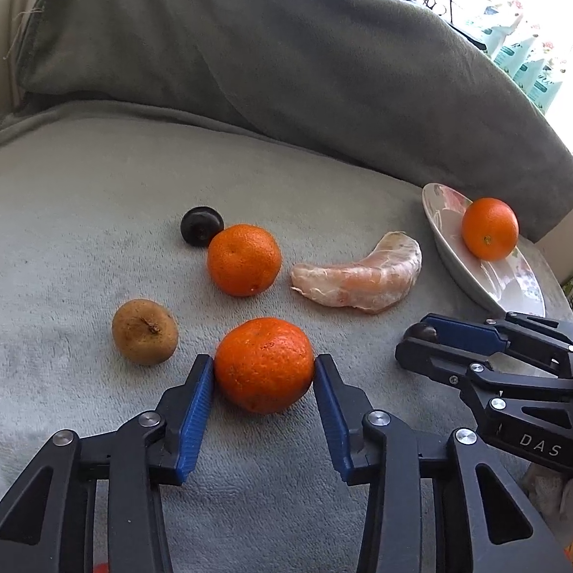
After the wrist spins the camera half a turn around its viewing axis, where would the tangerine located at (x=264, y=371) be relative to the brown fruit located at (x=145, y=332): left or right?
Left

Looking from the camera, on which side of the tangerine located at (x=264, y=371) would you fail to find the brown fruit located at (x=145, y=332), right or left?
Right

